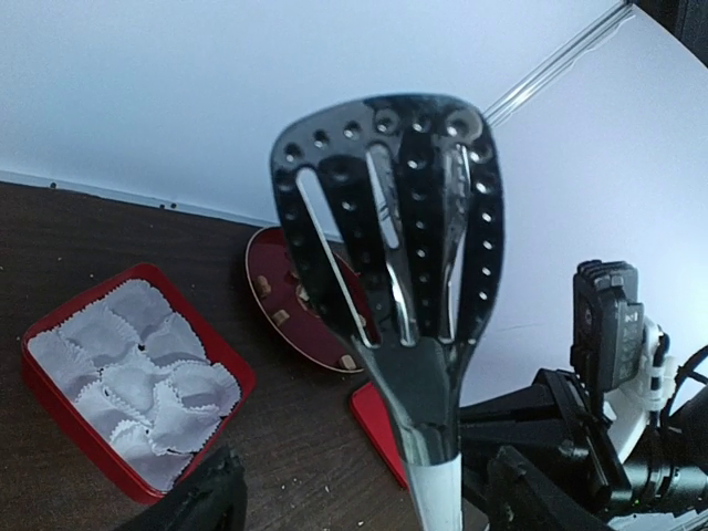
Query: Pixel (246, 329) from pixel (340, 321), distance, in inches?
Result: 17.5 inches
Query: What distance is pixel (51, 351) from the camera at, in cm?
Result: 25.0 centimetres
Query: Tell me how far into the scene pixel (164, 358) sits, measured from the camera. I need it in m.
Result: 0.349 metres
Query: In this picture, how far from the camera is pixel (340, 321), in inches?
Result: 3.3 inches
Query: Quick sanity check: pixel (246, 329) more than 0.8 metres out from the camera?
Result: No
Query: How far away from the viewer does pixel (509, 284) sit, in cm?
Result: 75.0 centimetres
